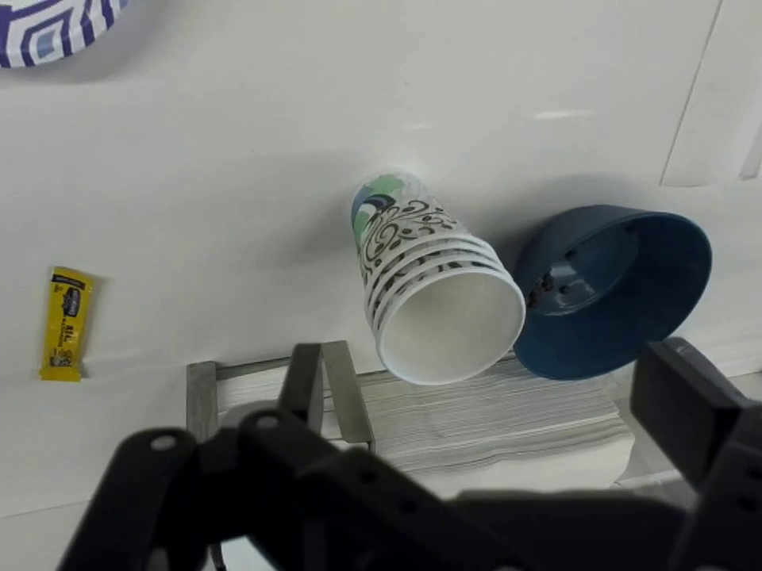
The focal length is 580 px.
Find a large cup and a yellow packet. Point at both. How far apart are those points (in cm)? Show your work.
Large cup: pixel (444, 300), depth ≈ 37.9 cm
Yellow packet: pixel (70, 282), depth ≈ 42.1 cm
Difference across the image ≈ 26.6 cm
Depth difference = 42.1 − 37.9 = 4.2 cm
Straight-line distance = √(difference across the image² + depth difference²) = √(26.6² + 4.2²) = 26.9 cm
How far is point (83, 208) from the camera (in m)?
0.391
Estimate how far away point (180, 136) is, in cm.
37.6
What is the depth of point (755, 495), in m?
0.087
